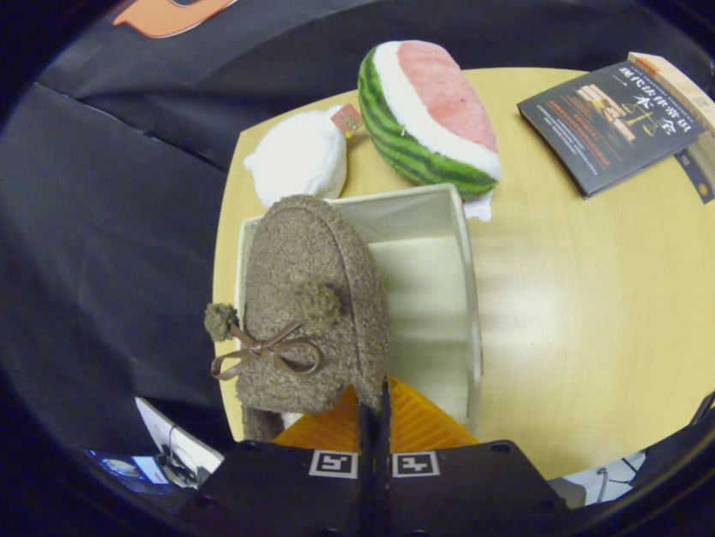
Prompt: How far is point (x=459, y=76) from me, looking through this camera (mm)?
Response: 235 mm

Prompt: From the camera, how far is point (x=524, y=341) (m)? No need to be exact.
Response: 0.27 m

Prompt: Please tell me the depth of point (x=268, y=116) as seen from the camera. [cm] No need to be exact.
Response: 57 cm

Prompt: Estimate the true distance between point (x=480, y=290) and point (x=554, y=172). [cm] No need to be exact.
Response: 21 cm

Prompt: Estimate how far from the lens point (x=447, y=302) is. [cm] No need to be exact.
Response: 30 cm

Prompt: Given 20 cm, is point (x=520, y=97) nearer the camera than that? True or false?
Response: false

